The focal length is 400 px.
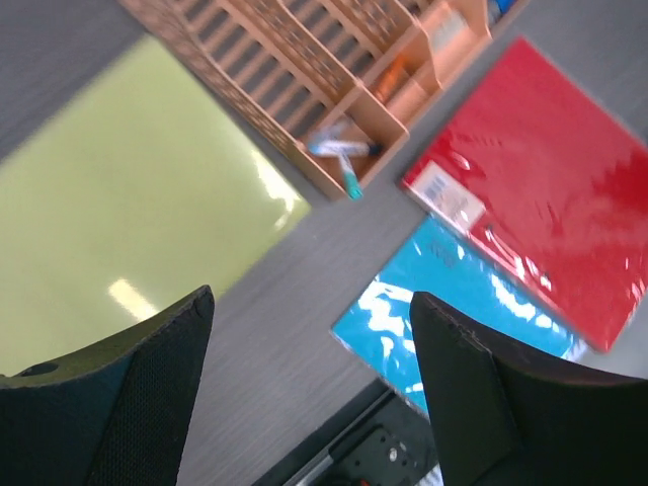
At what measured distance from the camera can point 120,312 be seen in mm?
247

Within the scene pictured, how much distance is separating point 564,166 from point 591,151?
0.04 meters

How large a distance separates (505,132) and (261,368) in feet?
1.29

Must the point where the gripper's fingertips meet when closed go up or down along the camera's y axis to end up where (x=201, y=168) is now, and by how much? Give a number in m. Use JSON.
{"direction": "up", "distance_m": 0.066}

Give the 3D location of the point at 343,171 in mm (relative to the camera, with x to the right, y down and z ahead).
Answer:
(18, -69, 375)

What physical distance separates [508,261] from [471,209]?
0.07m

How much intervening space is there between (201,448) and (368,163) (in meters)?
0.37

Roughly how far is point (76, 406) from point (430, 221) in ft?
1.44

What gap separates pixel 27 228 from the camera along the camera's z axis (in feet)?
0.76

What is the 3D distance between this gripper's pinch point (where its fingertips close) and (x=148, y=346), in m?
0.07

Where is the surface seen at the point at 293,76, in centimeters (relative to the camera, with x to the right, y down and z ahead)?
(-3.5, -18.7, 43.9)

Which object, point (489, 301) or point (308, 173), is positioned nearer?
point (308, 173)

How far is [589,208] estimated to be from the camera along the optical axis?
46.5cm

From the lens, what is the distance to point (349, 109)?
0.42m

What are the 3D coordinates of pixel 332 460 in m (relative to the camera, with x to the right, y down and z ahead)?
(0.009, 0.253, 0.465)

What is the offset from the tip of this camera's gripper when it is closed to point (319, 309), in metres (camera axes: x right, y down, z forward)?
(-0.003, 0.055, 0.307)

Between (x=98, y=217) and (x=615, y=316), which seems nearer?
(x=98, y=217)

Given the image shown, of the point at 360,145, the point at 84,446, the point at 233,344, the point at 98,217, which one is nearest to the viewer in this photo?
the point at 84,446

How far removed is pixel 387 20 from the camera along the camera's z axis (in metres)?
0.40

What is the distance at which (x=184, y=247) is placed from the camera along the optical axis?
9.86 inches

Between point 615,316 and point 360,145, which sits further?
point 615,316

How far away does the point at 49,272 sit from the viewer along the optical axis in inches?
9.28

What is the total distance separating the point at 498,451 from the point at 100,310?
0.785 feet

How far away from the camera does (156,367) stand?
0.307 feet

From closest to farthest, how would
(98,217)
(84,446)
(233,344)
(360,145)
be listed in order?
(84,446), (98,217), (360,145), (233,344)

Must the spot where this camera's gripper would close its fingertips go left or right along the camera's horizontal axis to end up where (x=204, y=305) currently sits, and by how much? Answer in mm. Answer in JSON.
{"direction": "left", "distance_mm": 38}

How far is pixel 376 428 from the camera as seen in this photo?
470 millimetres
